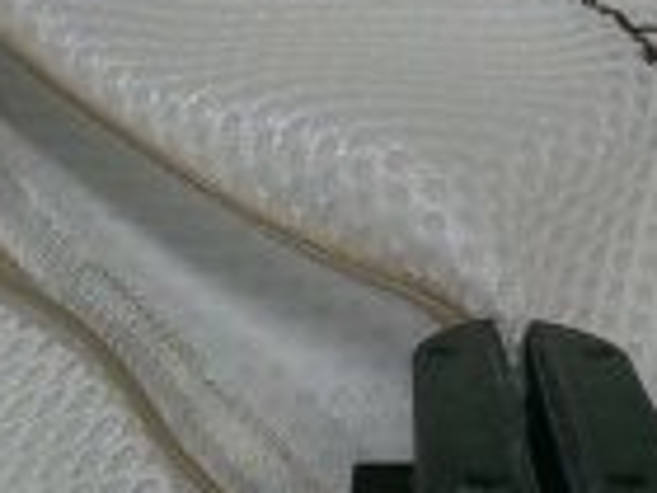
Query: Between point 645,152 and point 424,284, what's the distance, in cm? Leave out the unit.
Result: 4.8
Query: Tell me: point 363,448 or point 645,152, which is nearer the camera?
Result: point 363,448
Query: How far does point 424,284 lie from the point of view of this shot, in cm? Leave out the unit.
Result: 9.4
